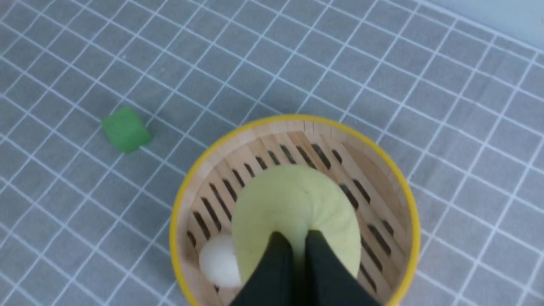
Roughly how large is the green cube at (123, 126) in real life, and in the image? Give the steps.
Real size ≈ 4.8 cm
Edge pixels: (114, 112), (137, 148)
Size in pixels = sqrt((137 - 114)^2 + (148 - 112)^2) = 43 px
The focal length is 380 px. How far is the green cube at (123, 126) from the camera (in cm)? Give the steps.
Depth = focal length * real size / size in pixels = 380 * 4.8 / 43 = 42.4 cm
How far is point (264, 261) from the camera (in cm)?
9.5
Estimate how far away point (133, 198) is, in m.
0.450
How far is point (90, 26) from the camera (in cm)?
54.7
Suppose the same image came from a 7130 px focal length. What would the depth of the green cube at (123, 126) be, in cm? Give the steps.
Depth = focal length * real size / size in pixels = 7130 * 4.8 / 43 = 795.9 cm
